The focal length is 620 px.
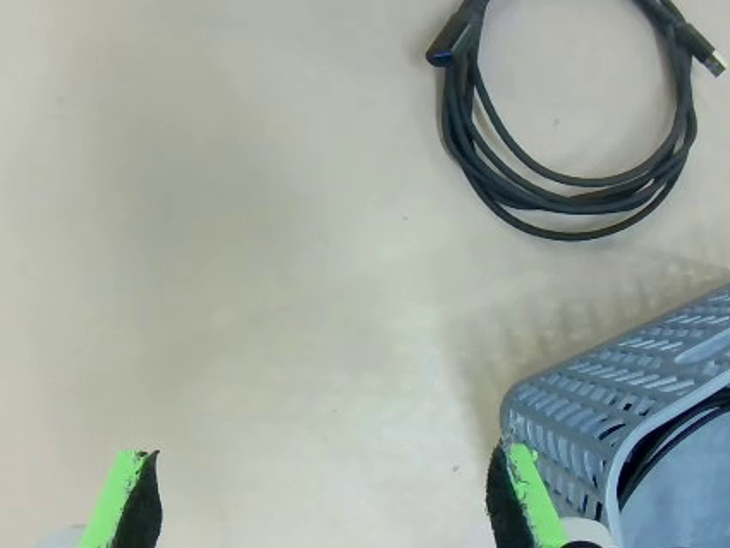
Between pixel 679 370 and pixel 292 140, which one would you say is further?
pixel 292 140

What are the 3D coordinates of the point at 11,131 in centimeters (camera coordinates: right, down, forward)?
(-17.5, -7.2, 26.9)

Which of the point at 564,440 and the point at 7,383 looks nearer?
the point at 564,440

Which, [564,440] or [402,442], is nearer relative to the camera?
[564,440]

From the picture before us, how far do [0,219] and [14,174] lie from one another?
0.91 inches

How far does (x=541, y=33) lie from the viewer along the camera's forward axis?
313 mm

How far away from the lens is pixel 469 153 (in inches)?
11.70

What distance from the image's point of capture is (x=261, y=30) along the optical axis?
0.289m

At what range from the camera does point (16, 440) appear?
27.1 cm

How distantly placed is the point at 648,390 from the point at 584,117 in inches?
6.39

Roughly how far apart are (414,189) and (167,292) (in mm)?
129

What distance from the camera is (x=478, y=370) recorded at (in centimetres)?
30.9

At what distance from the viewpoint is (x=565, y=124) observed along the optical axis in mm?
316

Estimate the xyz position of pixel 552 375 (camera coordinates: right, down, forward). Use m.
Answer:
(0.095, 0.051, 0.301)

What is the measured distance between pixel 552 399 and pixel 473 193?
0.108m

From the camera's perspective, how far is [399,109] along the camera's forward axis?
301 mm

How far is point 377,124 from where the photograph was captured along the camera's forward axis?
11.77 inches

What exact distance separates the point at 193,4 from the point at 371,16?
0.090 m

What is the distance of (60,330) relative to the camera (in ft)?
0.901

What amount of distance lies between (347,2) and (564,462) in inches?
9.40

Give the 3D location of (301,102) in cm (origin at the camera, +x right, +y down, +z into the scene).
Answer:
(-3.0, -8.3, 29.3)
